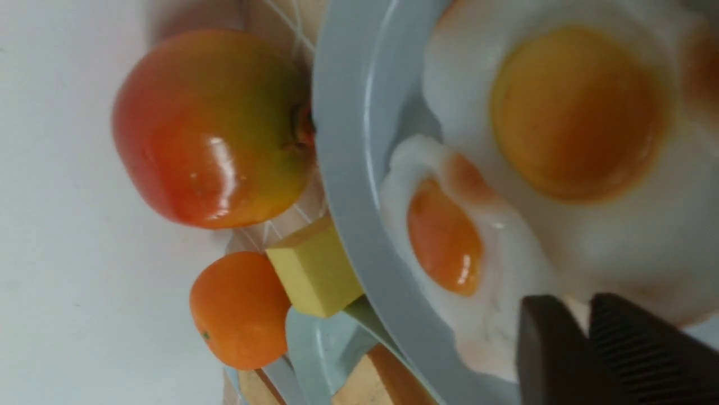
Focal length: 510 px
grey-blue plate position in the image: (x=348, y=140)
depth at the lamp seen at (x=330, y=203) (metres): No lamp in view
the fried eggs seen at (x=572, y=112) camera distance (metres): 0.104
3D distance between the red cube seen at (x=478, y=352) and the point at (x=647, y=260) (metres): Red cube not visible
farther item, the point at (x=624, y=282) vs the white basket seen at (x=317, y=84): Not in this picture
